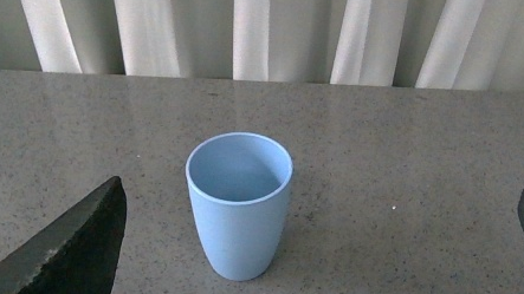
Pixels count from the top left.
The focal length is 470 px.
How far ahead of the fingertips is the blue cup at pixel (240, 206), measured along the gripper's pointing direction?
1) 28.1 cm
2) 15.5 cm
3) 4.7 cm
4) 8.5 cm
2)
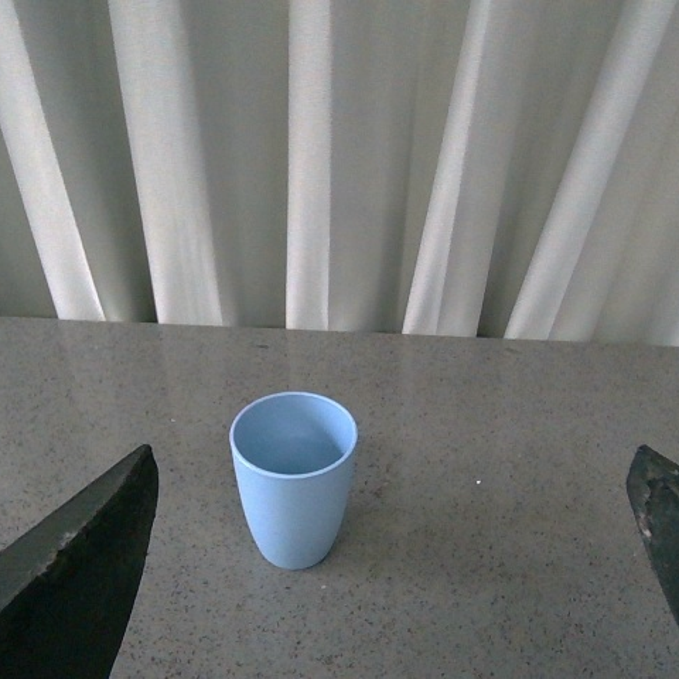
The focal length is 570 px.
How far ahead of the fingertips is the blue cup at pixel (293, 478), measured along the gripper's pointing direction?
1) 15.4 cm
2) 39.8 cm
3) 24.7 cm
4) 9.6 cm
1)
